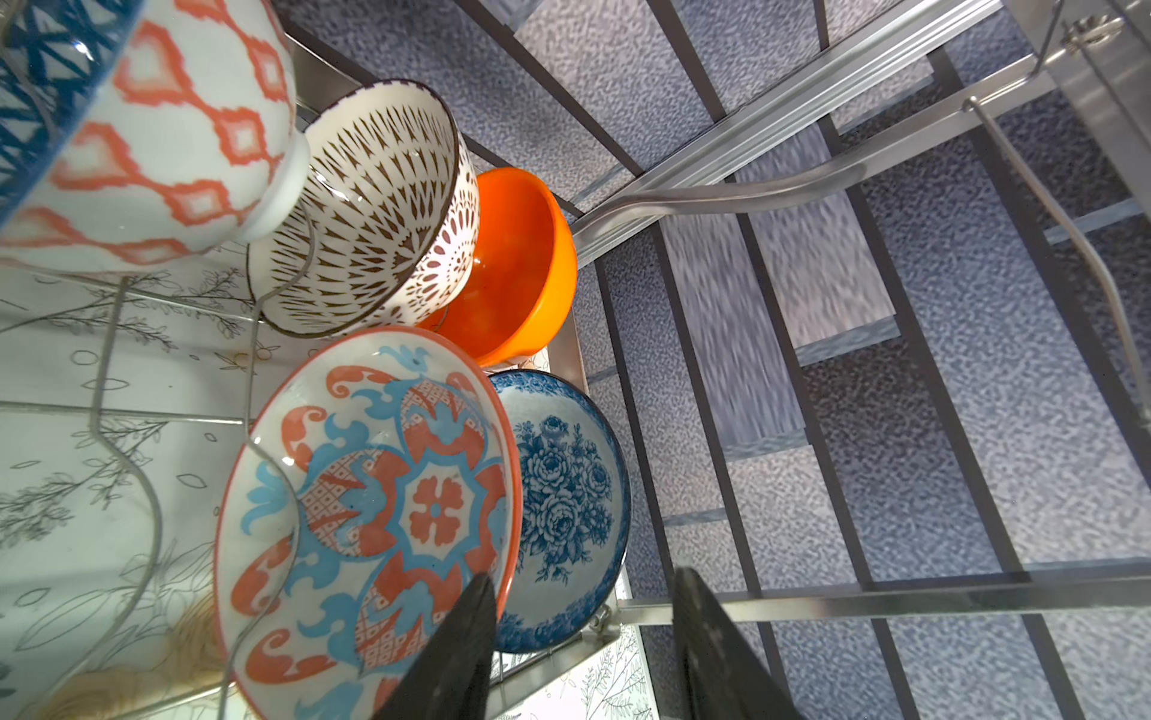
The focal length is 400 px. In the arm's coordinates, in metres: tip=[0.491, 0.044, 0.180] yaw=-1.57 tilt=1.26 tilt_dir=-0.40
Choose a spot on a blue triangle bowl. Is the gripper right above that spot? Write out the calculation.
Blue triangle bowl: at (156, 125)
Going straight down, the gripper lands at: (387, 612)
Gap right in the picture ~ -0.110 m
Gap up in the picture ~ 0.084 m
Picture right, in the arm's axes = (cos(yaw), sin(yaw)) = (cos(-1.57), sin(-1.57)) = (0.001, -1.000)
Picture up, in the arm's axes = (-sin(yaw), cos(yaw)) = (1.000, 0.001)
Move = gap right * picture right + gap up * picture up = -0.110 * (0.001, -1.000) + 0.084 * (1.000, 0.001) = (0.084, 0.110) m
New position = tip + move = (0.491, 0.044) + (0.084, 0.110) = (0.575, 0.154) m
Length of the move = sqrt(0.084**2 + 0.110**2) = 0.138 m
Lined up (within 0.02 m)? 0.138 >= 0.02, so no
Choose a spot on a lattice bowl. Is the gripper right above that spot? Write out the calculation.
Lattice bowl: at (373, 212)
Going straight down, the gripper lands at: (387, 612)
Gap right in the picture ~ -0.051 m
Gap up in the picture ~ 0.171 m
Picture right, in the arm's axes = (cos(yaw), sin(yaw)) = (cos(-1.57), sin(-1.57)) = (0.001, -1.000)
Picture up, in the arm's axes = (-sin(yaw), cos(yaw)) = (1.000, 0.001)
Move = gap right * picture right + gap up * picture up = -0.051 * (0.001, -1.000) + 0.171 * (1.000, 0.001) = (0.171, 0.051) m
New position = tip + move = (0.491, 0.044) + (0.171, 0.051) = (0.662, 0.095) m
Length of the move = sqrt(0.171**2 + 0.051**2) = 0.178 m
Lined up (within 0.02 m)? 0.178 >= 0.02, so no
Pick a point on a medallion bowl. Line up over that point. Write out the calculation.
Medallion bowl: at (373, 498)
Going straight down, the gripper lands at: (387, 612)
Gap right in the picture ~ -0.009 m
Gap up in the picture ~ 0.038 m
Picture right, in the arm's axes = (cos(yaw), sin(yaw)) = (cos(-1.57), sin(-1.57)) = (0.001, -1.000)
Picture up, in the arm's axes = (-sin(yaw), cos(yaw)) = (1.000, 0.001)
Move = gap right * picture right + gap up * picture up = -0.009 * (0.001, -1.000) + 0.038 * (1.000, 0.001) = (0.038, 0.009) m
New position = tip + move = (0.491, 0.044) + (0.038, 0.009) = (0.529, 0.053) m
Length of the move = sqrt(0.038**2 + 0.009**2) = 0.039 m
Lined up already (within 0.02 m)? 0.039 >= 0.02, so no
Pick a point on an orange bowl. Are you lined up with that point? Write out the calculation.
Orange bowl: at (523, 267)
Going straight down, the gripper lands at: (387, 612)
Gap right in the picture ~ 0.026 m
Gap up in the picture ~ 0.171 m
Picture right, in the arm's axes = (cos(yaw), sin(yaw)) = (cos(-1.57), sin(-1.57)) = (0.001, -1.000)
Picture up, in the arm's axes = (-sin(yaw), cos(yaw)) = (1.000, 0.001)
Move = gap right * picture right + gap up * picture up = 0.026 * (0.001, -1.000) + 0.171 * (1.000, 0.001) = (0.171, -0.026) m
New position = tip + move = (0.491, 0.044) + (0.171, -0.026) = (0.662, 0.018) m
Length of the move = sqrt(0.171**2 + (-0.026)**2) = 0.173 m
Lined up (within 0.02 m)? 0.173 >= 0.02, so no
